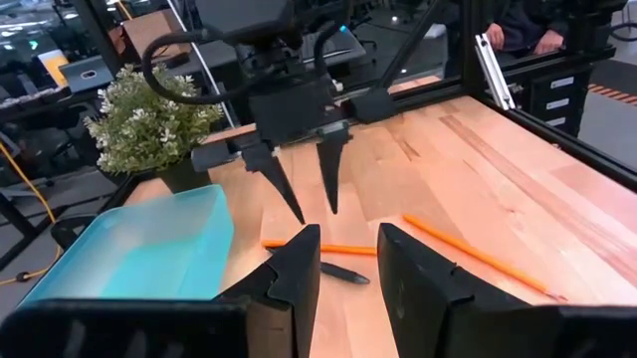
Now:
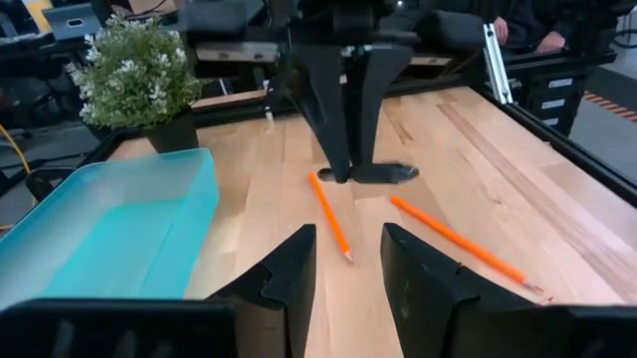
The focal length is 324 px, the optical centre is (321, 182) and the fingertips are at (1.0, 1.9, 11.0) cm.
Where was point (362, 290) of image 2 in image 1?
[379, 309]
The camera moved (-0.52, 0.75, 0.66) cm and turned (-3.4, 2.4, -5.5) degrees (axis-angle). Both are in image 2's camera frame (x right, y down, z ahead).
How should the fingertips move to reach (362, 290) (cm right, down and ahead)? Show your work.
Same point in image 1: (379, 309)
Lens distortion: small
Without the rotation = (379, 309) rotated by (3.4, -2.4, 5.5) degrees = (353, 291)
Shift in x = 353 - 362 = -9 px, too small to triangulate
Depth by eye ≈ 29.2 cm
Right of the camera ≈ 3.7 cm
Down from the camera ≈ 9.9 cm
From the fingertips = (right, down, depth) - fingertips = (3.7, 9.9, 29.2) - (1.0, 1.9, 11.0) = (2.7, 8.0, 18.2) cm
Between the fingers? no
